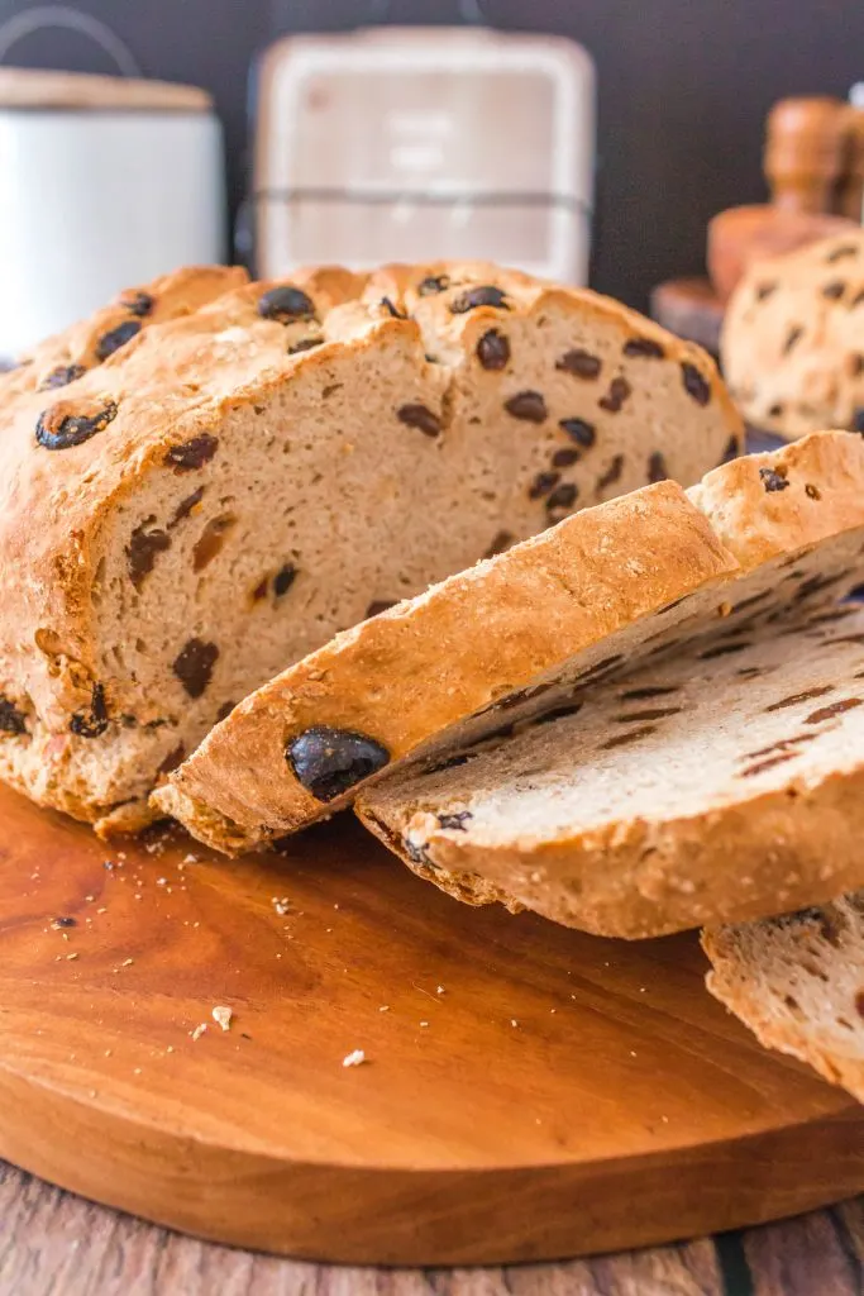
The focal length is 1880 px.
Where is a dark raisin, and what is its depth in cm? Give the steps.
Location: (333, 760)
Endpoints: (287, 762), (388, 757)
Size in pixels = √((388 − 287)² + (762 − 757)²) = 101 px
True size ≈ 1.6 cm
Depth = focal length × true size / size in pixels = 1880 × 1.6 / 101 = 29.8 cm
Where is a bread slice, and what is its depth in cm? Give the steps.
Location: (443, 663)
Endpoints: (173, 814), (707, 524)
Size in pixels = √((707 − 173)² + (814 − 524)²) = 608 px
True size ≈ 9.7 cm
Depth = focal length × true size / size in pixels = 1880 × 9.7 / 608 = 30.0 cm
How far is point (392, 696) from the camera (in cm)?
29.7
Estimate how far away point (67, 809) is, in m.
0.346
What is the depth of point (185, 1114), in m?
0.274
